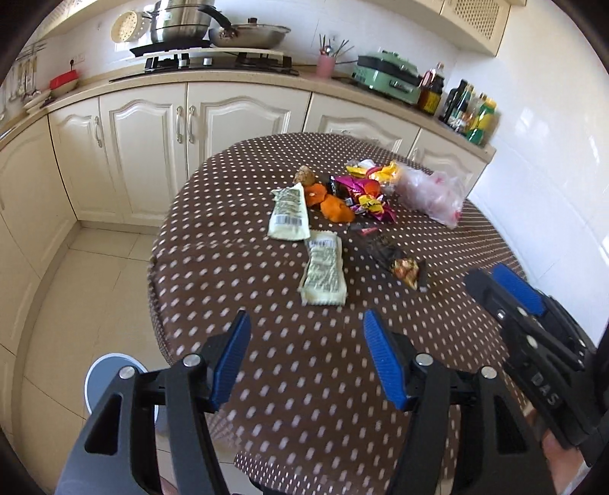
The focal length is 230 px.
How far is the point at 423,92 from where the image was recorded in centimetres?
80.6

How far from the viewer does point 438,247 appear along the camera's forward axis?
0.834ft

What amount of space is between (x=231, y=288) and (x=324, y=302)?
69 millimetres

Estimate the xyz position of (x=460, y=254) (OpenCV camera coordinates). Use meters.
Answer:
(0.200, 0.000, 0.259)

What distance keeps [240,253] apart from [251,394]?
4.38 inches

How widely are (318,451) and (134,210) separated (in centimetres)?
119.0

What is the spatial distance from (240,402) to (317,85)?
775mm

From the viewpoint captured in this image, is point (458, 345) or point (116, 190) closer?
point (458, 345)

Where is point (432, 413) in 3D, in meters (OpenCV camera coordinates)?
(0.036, 0.046, 0.049)

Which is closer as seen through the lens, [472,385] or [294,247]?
[472,385]

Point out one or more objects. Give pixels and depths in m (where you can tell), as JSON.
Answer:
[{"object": "brown dotted cloth", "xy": [304, 399], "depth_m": 0.120}, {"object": "green cooker", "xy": [388, 76], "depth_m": 0.645}, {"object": "clear plastic bag", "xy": [430, 190]}, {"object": "dark wrapper", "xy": [396, 259], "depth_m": 0.210}]

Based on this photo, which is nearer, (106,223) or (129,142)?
(129,142)

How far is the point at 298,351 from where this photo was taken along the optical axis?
0.14 metres

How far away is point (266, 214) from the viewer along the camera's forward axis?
0.755 ft

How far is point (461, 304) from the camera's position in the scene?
0.655 ft

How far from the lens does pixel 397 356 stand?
0.08 m

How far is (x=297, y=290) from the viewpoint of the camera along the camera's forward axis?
176mm

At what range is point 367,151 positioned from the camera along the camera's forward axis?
1.418 ft
